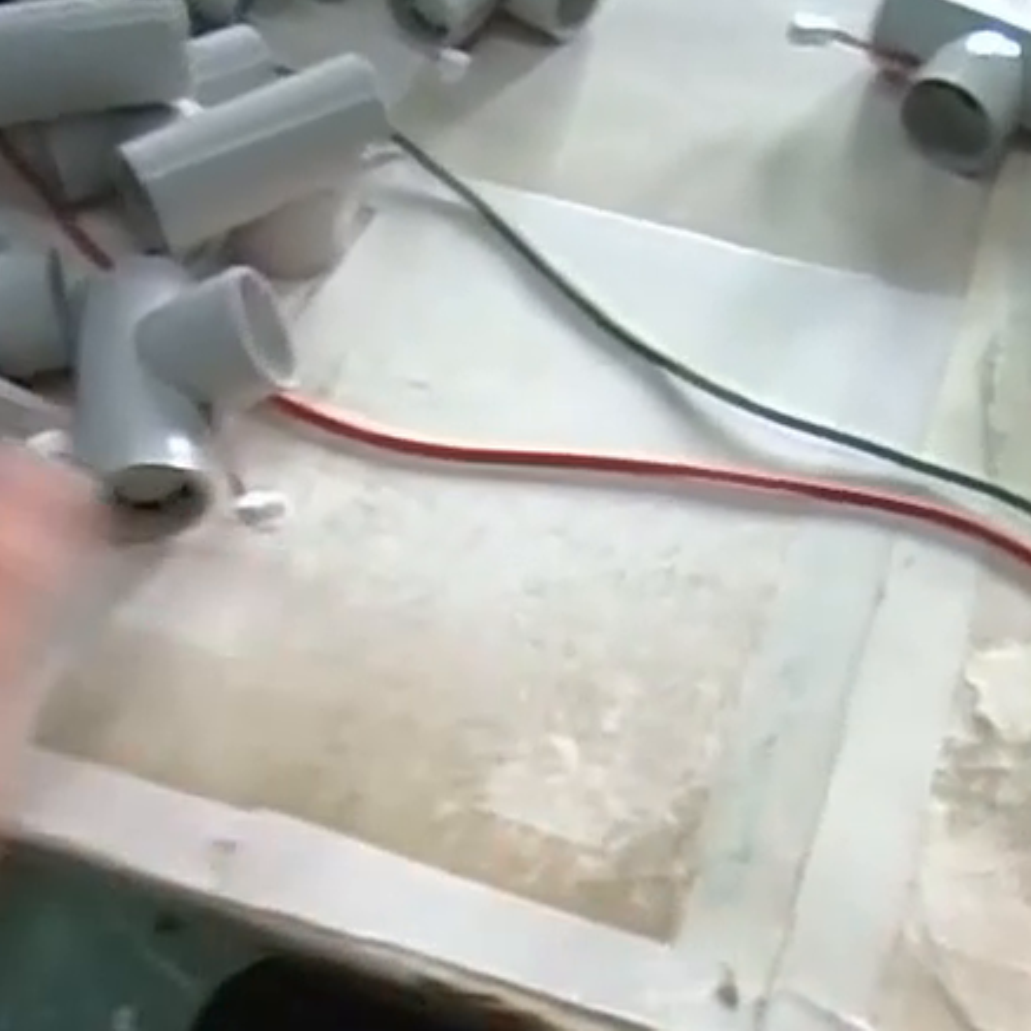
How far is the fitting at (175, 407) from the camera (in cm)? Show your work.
Edges: (159, 257), (159, 537)
Physical size ≈ 7.6 cm
Apparent size = 537 - 257 = 280 px
Focal length ≈ 1670 px
Depth = focal length * physical size / apparent size = 1670 * 7.6 / 280 = 45.3 cm
